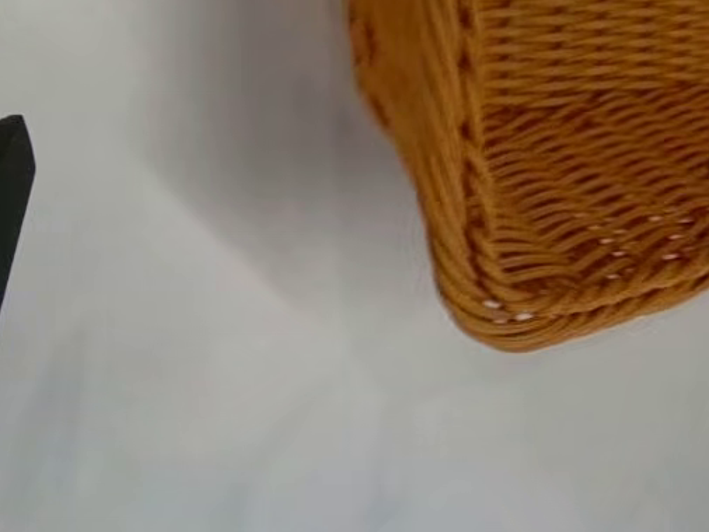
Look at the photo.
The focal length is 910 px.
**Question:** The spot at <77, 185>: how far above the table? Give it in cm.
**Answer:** approximately 0.0 centimeters

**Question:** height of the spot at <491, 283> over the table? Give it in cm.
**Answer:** approximately 9.0 centimeters

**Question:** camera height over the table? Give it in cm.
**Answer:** approximately 24.6 centimeters

